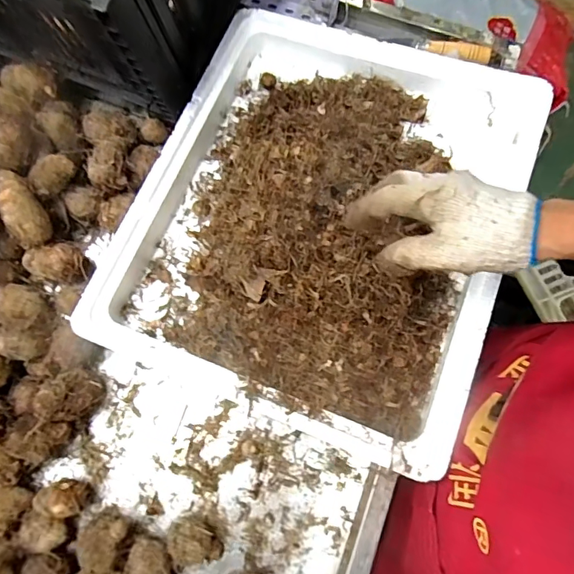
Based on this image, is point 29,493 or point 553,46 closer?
point 29,493

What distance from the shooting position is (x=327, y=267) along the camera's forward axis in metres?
0.448

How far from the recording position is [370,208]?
0.379 m

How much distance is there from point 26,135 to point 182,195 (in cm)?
17.1

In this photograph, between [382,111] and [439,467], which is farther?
[382,111]

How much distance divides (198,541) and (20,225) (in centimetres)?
35.9

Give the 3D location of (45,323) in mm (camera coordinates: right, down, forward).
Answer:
(-250, 37, 481)

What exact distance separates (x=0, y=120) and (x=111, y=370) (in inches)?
11.22

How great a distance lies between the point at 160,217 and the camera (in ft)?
1.749

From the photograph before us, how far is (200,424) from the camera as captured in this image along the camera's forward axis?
0.492 meters

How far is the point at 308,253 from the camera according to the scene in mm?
450

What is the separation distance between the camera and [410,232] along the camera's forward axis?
0.389 metres

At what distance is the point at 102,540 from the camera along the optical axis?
425mm

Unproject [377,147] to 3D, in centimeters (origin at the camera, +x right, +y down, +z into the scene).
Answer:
(9.7, -15.1, 49.8)

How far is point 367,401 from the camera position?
0.434m

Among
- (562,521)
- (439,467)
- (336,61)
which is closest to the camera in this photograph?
(562,521)

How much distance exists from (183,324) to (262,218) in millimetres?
143

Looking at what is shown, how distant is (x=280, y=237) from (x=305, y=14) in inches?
14.67

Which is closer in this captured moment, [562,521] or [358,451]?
[562,521]

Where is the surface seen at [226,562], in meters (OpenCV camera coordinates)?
(-0.058, 0.265, 0.458)

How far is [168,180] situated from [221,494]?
1.104 feet

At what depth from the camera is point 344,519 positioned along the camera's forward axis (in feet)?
1.515

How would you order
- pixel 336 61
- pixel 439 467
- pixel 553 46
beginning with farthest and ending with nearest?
pixel 553 46 > pixel 336 61 > pixel 439 467
